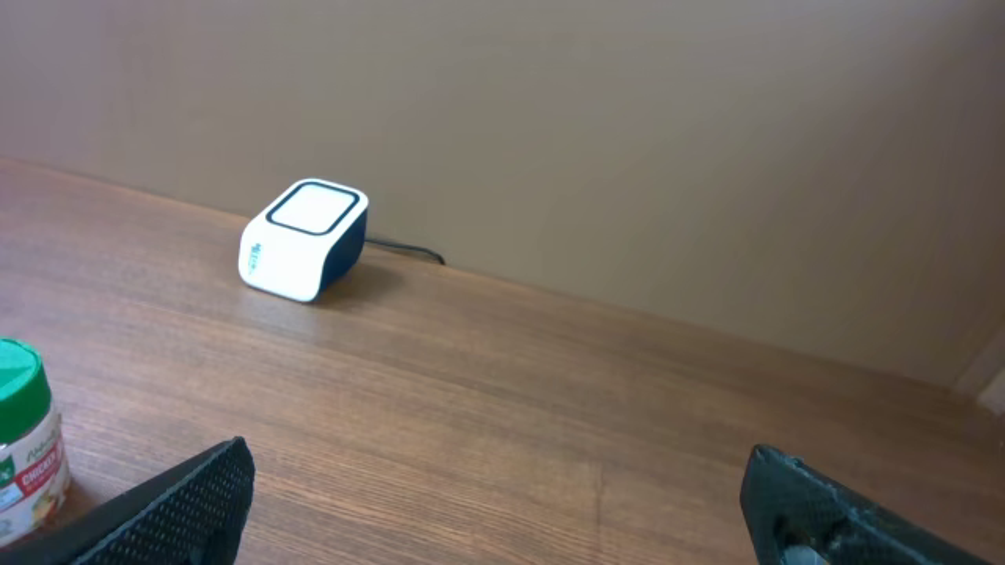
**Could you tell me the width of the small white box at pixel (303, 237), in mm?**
111 mm wide.

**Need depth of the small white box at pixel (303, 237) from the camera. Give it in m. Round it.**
About 0.49 m from the camera.

